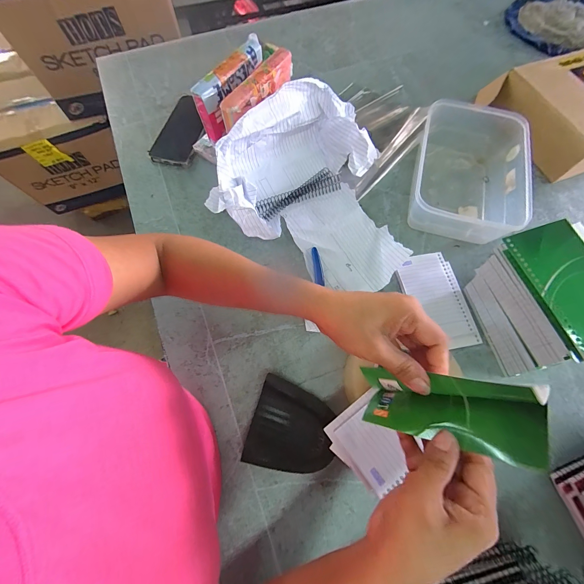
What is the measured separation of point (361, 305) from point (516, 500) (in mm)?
319

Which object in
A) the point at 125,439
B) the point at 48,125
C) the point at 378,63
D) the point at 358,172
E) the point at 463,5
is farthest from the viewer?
the point at 48,125

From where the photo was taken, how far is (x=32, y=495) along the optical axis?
0.136 m

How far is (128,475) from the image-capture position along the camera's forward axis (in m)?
0.178

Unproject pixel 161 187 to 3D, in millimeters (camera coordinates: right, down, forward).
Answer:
(-230, -184, 482)

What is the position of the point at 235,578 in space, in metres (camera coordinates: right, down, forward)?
(-0.061, 0.308, 0.294)

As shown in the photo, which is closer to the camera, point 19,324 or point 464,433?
point 19,324

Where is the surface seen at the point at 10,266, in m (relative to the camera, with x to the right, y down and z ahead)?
(-0.181, -0.016, 0.175)

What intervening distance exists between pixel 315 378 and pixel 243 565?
21.3 centimetres

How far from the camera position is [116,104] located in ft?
1.818

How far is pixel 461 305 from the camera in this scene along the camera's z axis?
1.318 feet

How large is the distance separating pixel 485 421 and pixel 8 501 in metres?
0.289

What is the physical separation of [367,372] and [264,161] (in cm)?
37.8

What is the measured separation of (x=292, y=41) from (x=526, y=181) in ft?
1.940

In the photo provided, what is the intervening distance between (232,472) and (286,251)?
313 millimetres

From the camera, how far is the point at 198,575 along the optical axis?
0.191m

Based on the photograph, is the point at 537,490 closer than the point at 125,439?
No

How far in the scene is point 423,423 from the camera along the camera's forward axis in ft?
0.740

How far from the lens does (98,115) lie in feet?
3.448

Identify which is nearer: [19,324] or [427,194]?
[19,324]

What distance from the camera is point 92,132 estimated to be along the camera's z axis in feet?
3.492

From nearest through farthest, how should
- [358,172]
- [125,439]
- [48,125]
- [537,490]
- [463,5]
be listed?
[125,439], [537,490], [358,172], [463,5], [48,125]

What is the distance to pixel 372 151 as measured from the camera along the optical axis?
0.471 meters
